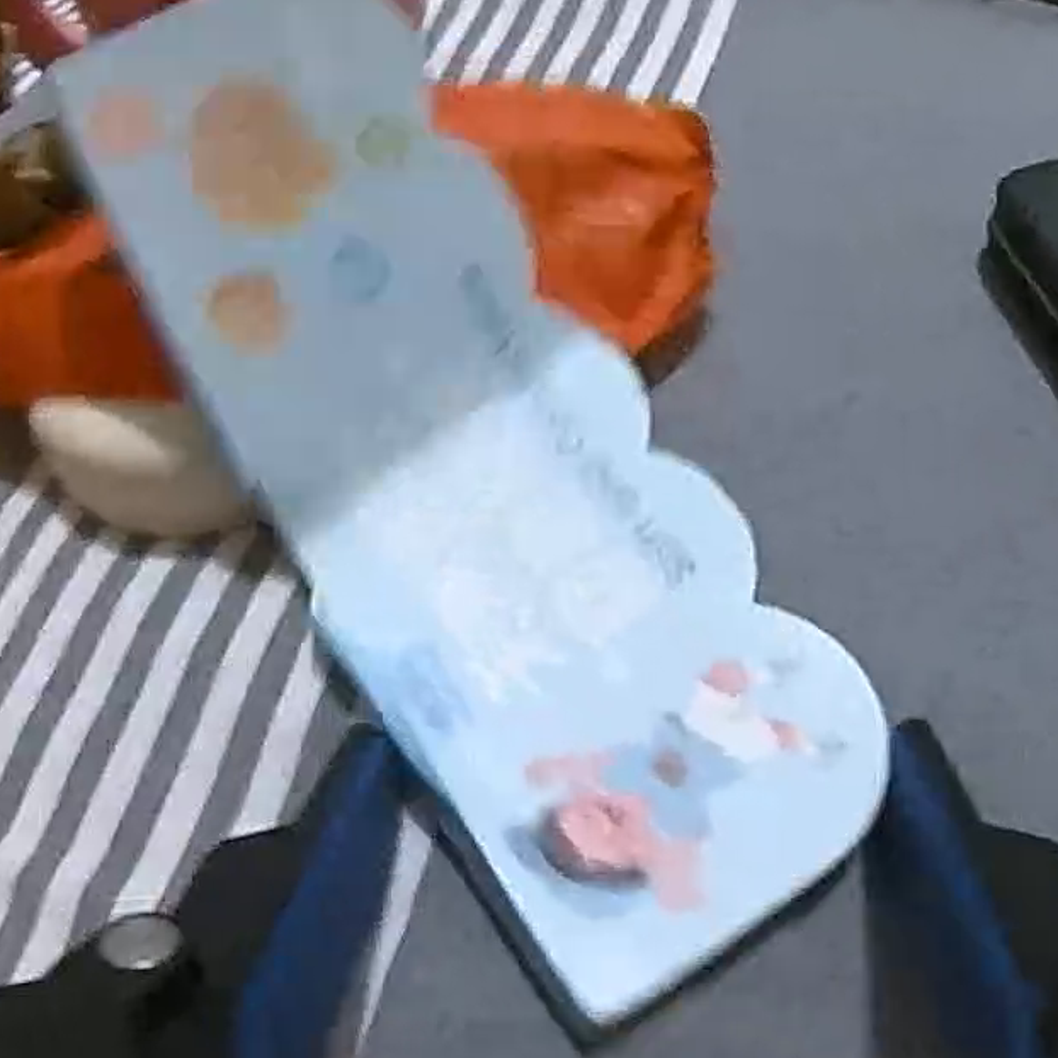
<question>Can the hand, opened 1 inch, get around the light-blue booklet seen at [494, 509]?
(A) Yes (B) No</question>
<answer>(B) No</answer>
